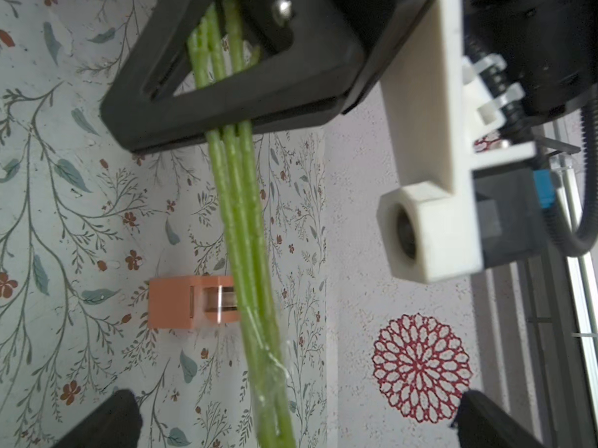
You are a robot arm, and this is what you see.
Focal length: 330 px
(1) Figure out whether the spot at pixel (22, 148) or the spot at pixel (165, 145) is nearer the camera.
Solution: The spot at pixel (165, 145).
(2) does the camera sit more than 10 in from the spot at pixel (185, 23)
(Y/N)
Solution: N.
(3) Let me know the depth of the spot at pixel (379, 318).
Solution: Approx. 25.7 in.
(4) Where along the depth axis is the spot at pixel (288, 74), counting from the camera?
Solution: Approx. 4.0 in.
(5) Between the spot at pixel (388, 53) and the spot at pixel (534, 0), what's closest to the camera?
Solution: The spot at pixel (388, 53).
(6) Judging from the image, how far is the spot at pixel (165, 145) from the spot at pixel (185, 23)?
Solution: Approx. 1.5 in.
